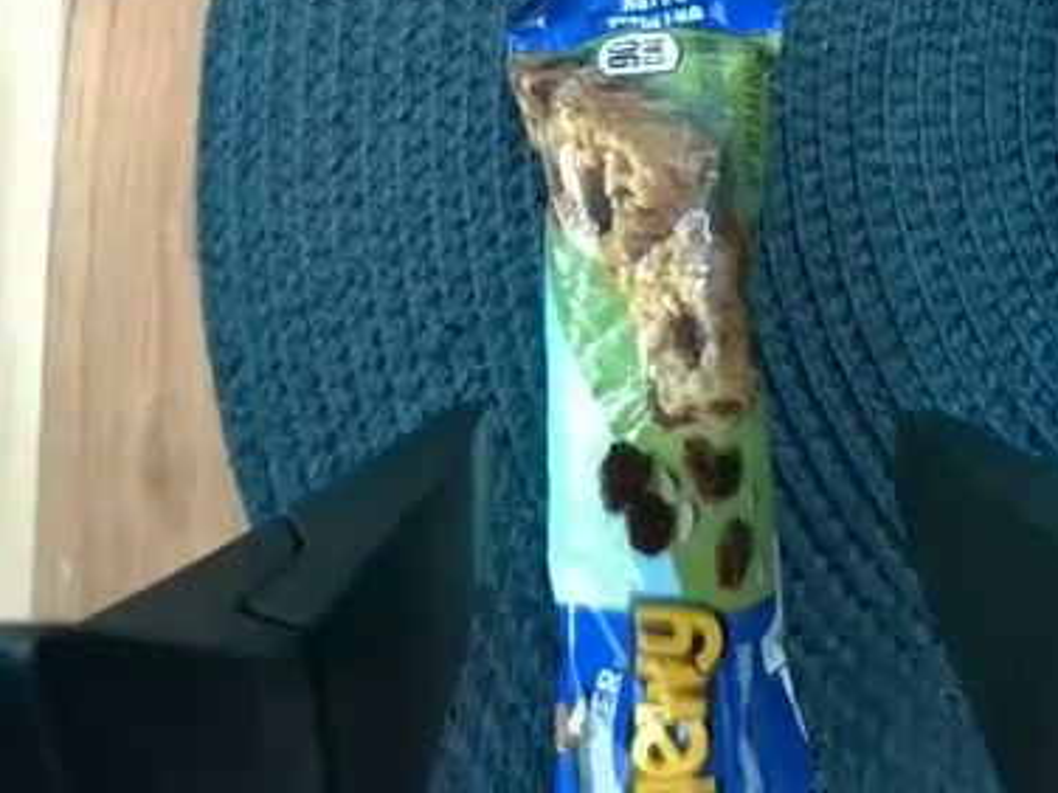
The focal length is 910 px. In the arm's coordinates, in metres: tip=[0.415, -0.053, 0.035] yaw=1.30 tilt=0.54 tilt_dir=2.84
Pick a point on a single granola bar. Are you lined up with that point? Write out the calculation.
Single granola bar: pixel (654, 369)
Spot straight below the gripper: (711, 454)
Offset right in the picture ~ -0.007 m
Offset up in the picture ~ 0.010 m
Picture right, in the arm's axes = (cos(yaw), sin(yaw)) = (cos(1.30), sin(1.30)) = (0.267, 0.964)
Picture up, in the arm's axes = (-sin(yaw), cos(yaw)) = (-0.964, 0.267)
Move = offset right * picture right + offset up * picture up = -0.007 * (0.267, 0.964) + 0.010 * (-0.964, 0.267) = (-0.012, -0.004) m
Target = tip + move = (0.415, -0.053) + (-0.012, -0.004) = (0.403, -0.057) m
Distance to move = sqrt((-0.012)**2 + (-0.004)**2) = 0.013 m
Lined up (within 0.02 m)? 0.013 < 0.02, so yes
